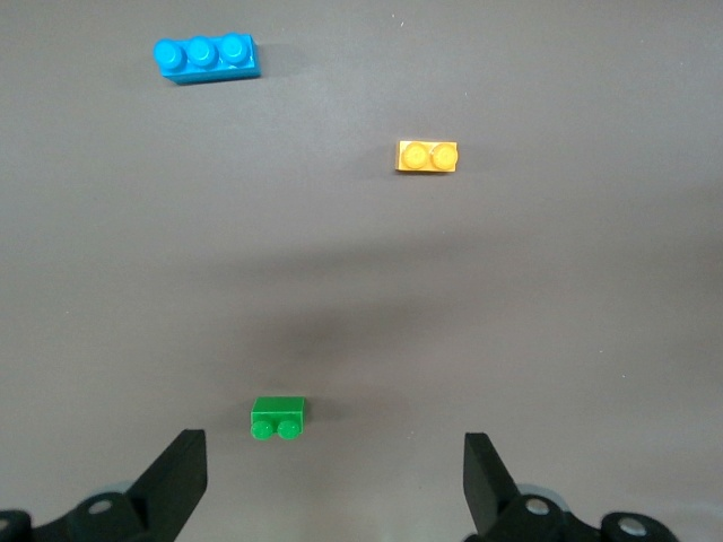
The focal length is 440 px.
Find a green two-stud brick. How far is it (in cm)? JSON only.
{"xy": [275, 414], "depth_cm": 54.3}
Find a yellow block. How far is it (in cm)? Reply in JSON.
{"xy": [415, 155], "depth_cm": 45.9}
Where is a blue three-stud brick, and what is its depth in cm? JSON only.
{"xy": [201, 59], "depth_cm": 41.6}
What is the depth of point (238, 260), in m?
0.521
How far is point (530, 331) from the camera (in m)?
0.570
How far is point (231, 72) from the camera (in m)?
0.447
